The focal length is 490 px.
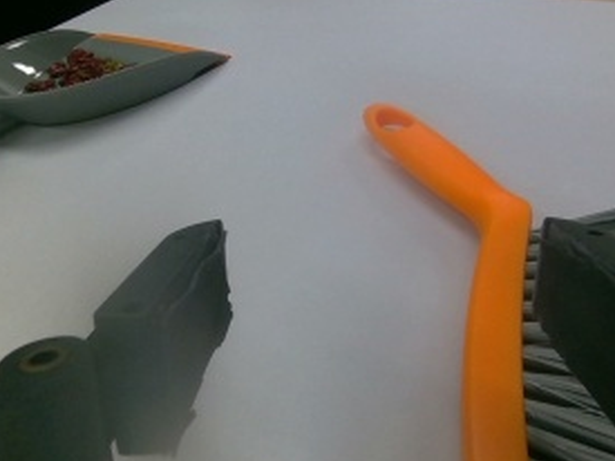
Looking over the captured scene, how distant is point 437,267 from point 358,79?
0.542ft

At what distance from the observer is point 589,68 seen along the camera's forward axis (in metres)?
0.259

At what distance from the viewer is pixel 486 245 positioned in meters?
0.166

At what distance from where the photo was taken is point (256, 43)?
0.384 metres

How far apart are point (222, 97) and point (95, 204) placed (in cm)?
11.3

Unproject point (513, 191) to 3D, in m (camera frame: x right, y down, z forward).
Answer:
(0.089, -0.017, 0.203)

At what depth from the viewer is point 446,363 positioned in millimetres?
154

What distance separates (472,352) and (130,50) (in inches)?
14.88

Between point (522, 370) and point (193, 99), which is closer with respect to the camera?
point (522, 370)

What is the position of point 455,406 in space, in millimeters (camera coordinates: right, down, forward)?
(44, 53, 143)

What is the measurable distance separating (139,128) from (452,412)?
0.264 meters

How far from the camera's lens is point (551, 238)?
3.50 inches

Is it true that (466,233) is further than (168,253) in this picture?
Yes

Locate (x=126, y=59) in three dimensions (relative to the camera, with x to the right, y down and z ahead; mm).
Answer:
(-147, -140, 403)

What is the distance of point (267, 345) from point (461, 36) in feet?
0.828

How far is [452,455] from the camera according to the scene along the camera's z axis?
134 millimetres

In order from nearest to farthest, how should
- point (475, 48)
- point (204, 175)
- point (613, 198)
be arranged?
1. point (613, 198)
2. point (204, 175)
3. point (475, 48)

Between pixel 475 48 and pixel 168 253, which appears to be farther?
pixel 475 48

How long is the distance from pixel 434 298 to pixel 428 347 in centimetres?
2.1

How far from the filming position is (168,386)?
0.071 m

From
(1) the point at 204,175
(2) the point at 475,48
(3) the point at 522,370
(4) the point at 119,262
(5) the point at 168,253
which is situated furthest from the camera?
(2) the point at 475,48

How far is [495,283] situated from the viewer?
0.152 meters

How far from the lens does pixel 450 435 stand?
0.138 metres
